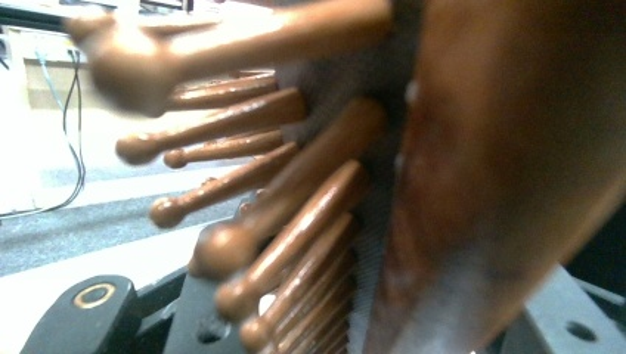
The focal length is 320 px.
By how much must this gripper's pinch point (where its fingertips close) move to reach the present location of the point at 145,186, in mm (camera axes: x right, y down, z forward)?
(-845, 45, 1480)

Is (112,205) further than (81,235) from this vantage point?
Yes

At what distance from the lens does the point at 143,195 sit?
1523mm

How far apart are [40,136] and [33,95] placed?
6.57 inches

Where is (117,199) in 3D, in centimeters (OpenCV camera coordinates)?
(-88.4, 10.2, 143.9)

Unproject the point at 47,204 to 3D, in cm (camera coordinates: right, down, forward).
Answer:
(-107.9, 11.0, 129.3)

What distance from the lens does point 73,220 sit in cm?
126.3

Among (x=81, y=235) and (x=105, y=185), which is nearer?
(x=81, y=235)

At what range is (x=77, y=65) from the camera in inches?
44.17

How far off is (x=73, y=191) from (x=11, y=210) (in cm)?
21.0

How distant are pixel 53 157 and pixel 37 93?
0.303 meters

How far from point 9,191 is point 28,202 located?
0.374 feet

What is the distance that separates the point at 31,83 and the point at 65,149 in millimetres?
278

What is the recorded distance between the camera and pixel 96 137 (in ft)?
4.225

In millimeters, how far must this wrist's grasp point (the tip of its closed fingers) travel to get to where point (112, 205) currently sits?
1574

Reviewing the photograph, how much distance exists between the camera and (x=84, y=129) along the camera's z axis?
1238 mm

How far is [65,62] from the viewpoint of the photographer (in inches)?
43.37

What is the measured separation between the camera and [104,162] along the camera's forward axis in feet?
4.610

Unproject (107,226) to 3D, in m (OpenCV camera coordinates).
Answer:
(-0.828, 0.198, 1.279)

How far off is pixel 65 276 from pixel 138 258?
0.071 m

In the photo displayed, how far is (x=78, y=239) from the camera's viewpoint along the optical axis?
1.182m

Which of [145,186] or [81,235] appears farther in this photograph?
[145,186]

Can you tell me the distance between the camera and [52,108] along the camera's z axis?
1.153m
